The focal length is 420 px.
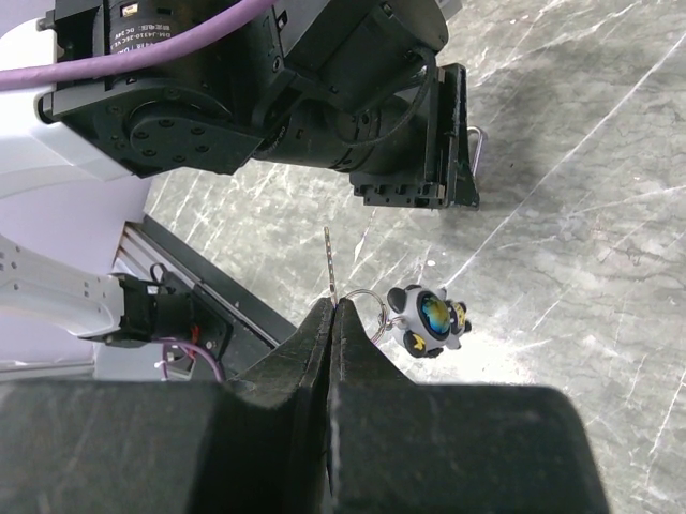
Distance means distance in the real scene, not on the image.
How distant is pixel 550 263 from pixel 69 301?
1.482 ft

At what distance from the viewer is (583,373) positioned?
1.002 ft

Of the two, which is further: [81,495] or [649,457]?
[649,457]

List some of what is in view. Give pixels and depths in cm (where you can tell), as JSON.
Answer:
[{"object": "round black-and-white charm", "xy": [430, 318], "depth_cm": 16.5}, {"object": "thin key", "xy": [329, 257]}]

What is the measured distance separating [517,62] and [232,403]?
15.95 inches

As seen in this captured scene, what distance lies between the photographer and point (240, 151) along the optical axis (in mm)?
208

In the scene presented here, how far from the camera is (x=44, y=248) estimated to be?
2.367 feet

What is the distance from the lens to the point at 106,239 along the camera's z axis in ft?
2.60

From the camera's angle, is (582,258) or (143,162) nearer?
(143,162)

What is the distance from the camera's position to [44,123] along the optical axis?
0.17 m

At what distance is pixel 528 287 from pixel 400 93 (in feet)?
0.59

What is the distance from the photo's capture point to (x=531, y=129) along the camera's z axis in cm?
35.1

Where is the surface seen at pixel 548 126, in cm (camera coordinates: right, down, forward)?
(16.1, -10.5, 34.2)

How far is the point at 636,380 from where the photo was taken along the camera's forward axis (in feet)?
0.94

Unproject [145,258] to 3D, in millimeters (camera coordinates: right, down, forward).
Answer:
(-363, 7, 740)

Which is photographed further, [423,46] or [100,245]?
[100,245]

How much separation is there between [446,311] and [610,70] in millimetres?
273

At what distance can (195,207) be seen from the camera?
0.66 meters
